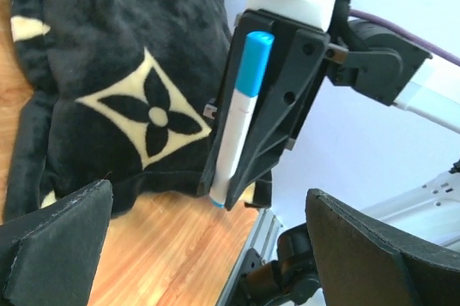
forward distance from the jaw tips along the tool axis to the blue pen cap at pixel (257, 46) (inches): 2.2
the blue pen cap at pixel (257, 46) offset from gripper (L/R) (inches; count left as positive): -0.9
